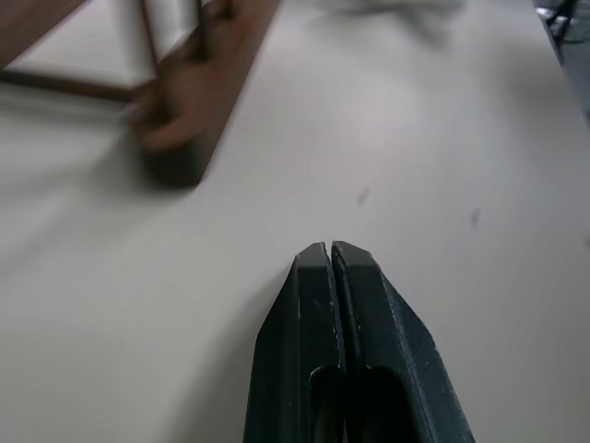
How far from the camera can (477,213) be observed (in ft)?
0.432

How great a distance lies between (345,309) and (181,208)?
73 mm

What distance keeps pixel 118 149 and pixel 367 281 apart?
0.296 feet

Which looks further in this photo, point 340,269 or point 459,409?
point 340,269

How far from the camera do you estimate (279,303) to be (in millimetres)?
73

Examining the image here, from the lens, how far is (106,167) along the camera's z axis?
0.373ft

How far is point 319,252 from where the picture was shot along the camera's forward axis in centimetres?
8.9

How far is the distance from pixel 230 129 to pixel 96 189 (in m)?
0.057

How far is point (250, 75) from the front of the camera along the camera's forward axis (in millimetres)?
176

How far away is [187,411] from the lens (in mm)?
81

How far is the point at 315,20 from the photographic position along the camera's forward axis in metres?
0.201

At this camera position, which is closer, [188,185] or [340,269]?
[340,269]

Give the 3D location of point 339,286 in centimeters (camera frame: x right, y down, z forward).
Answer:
(0.9, 1.3, 7.5)

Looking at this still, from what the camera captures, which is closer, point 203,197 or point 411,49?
point 203,197

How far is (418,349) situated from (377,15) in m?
0.209

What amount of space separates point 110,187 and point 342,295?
0.081 meters

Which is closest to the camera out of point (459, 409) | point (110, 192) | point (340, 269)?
point (459, 409)

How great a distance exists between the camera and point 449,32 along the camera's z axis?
8.38 inches

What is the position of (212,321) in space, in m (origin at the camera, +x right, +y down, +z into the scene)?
(-0.022, 0.026, 0.095)

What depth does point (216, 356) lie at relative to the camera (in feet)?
0.291

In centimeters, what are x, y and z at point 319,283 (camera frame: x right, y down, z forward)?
(0.5, 1.2, 7.3)

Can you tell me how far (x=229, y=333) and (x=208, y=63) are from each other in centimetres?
9.9

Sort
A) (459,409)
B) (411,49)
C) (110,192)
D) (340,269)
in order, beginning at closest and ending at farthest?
(459,409), (340,269), (110,192), (411,49)
